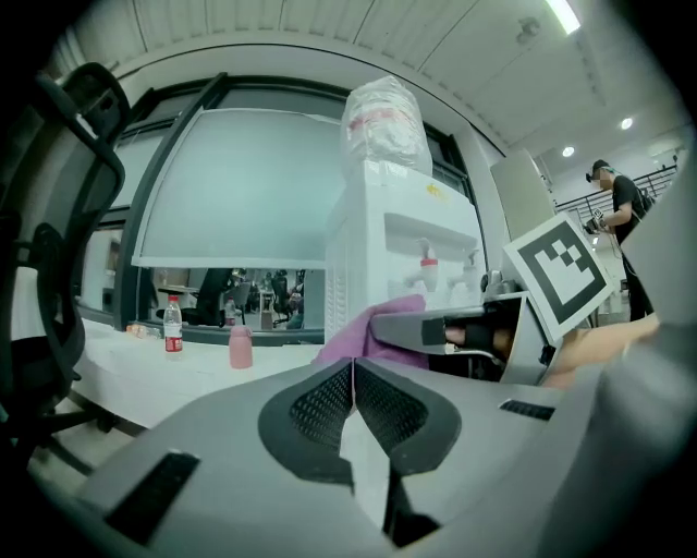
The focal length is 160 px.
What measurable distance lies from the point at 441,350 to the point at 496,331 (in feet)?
0.129

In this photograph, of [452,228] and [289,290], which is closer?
[452,228]

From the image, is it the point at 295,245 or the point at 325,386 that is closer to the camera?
the point at 325,386

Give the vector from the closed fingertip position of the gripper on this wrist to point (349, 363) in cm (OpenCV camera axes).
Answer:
(-0.9, 0.1, -1.2)

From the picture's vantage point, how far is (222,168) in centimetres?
71.6

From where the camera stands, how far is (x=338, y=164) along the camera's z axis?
0.971 m

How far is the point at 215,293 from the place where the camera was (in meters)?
0.788

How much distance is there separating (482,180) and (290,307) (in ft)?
6.583

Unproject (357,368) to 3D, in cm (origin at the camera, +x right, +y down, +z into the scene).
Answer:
(0.5, 5.8, 9.7)

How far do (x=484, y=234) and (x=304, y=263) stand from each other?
156.3 centimetres

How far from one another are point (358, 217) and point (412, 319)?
167 mm

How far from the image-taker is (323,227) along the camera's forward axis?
0.896 meters

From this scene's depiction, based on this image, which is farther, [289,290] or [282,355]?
[289,290]

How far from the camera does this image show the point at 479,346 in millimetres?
91

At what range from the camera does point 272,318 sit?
0.830 meters

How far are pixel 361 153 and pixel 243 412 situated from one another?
43.3 cm

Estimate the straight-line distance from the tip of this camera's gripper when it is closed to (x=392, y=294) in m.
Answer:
0.144

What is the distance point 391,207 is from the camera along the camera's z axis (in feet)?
0.708

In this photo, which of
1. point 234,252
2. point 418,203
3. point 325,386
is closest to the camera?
point 325,386

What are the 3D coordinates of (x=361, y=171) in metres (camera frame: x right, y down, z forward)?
(0.017, -0.164, 0.227)

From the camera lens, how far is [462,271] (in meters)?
0.307

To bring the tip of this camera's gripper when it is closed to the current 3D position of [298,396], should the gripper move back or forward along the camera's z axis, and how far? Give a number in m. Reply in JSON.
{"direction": "back", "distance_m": 0.053}

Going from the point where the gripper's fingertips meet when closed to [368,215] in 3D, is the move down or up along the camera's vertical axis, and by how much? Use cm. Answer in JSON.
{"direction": "up", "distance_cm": 13.6}

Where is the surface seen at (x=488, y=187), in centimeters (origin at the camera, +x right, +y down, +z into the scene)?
(130.7, -85.3, 116.6)

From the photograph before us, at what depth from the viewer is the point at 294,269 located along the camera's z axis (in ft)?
2.732

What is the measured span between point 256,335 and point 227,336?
13.5 centimetres

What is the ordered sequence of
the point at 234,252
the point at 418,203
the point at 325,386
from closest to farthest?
the point at 325,386 < the point at 418,203 < the point at 234,252
